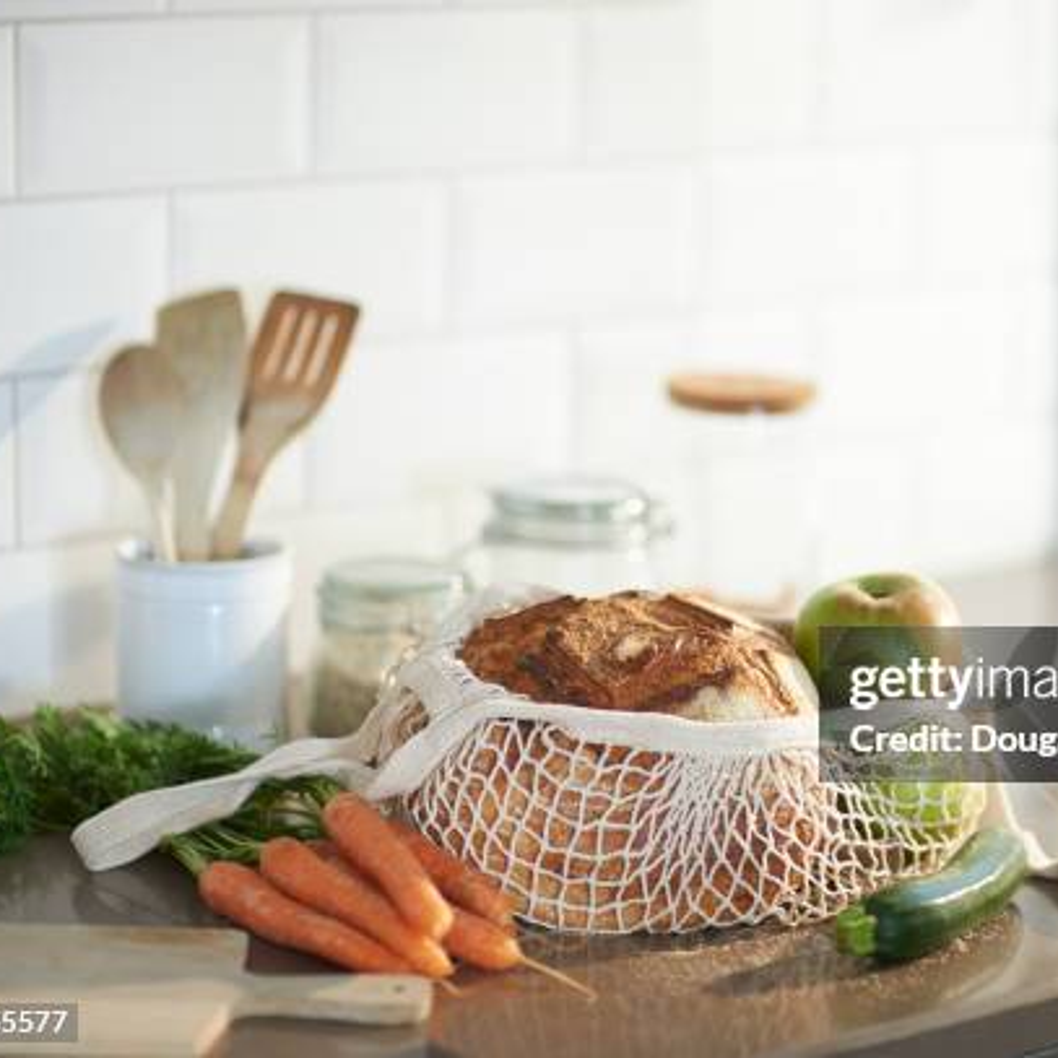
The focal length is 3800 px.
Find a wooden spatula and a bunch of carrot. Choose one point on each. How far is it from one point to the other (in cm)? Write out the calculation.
Wooden spatula: pixel (282, 393), depth ≈ 234.2 cm
Bunch of carrot: pixel (367, 898), depth ≈ 201.7 cm
Offset across the image ≈ 29.0 cm
Depth offset = 234.2 - 201.7 = 32.5 cm
Straight-line distance = √(offset across the image² + depth offset²) = √(29.0² + 32.5²) = 43.6 cm
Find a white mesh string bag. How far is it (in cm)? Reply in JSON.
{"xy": [635, 804], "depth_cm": 203.0}
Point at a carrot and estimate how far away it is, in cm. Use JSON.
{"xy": [469, 934], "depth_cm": 200.6}
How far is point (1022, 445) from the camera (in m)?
2.939
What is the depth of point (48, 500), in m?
2.385
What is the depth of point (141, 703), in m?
2.309
